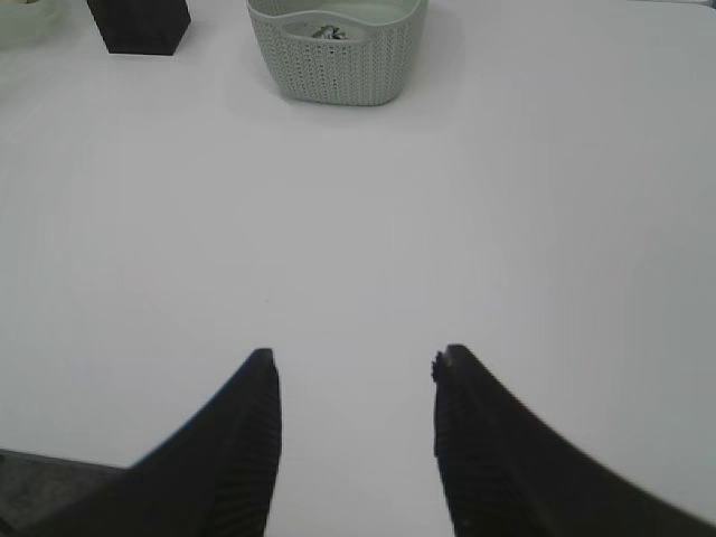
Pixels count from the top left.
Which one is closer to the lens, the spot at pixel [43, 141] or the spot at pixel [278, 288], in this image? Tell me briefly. The spot at pixel [278, 288] is in front.
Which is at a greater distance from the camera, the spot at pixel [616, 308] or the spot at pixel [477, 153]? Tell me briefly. The spot at pixel [477, 153] lies farther out.
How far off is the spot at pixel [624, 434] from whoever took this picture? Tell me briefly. I'd say 33.0 cm.
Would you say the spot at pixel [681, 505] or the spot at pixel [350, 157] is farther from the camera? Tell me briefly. The spot at pixel [350, 157], I'd say.
